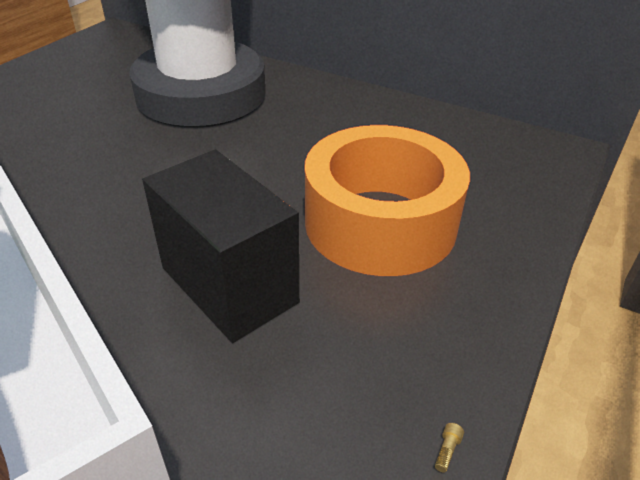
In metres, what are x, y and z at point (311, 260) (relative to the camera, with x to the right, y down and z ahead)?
(-0.006, 0.014, 0.377)

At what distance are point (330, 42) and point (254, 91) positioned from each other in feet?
0.364

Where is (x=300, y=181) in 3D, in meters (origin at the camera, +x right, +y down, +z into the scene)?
(-0.015, -0.046, 0.445)

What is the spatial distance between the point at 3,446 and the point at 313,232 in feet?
0.690

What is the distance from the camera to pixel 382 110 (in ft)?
1.748

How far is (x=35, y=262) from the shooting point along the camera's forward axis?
26.4 cm

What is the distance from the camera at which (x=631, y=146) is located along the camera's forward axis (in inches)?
70.07

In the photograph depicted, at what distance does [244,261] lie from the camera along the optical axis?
0.293 meters

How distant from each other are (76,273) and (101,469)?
194 mm

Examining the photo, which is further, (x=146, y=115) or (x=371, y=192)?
(x=146, y=115)

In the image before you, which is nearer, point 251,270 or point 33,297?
point 251,270

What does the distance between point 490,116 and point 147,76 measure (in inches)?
12.29

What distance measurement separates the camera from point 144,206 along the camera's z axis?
0.418 m

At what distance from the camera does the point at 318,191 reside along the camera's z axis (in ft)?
1.163

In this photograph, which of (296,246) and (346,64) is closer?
(296,246)

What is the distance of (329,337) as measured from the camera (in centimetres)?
32.9

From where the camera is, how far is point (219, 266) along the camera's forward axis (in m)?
0.286
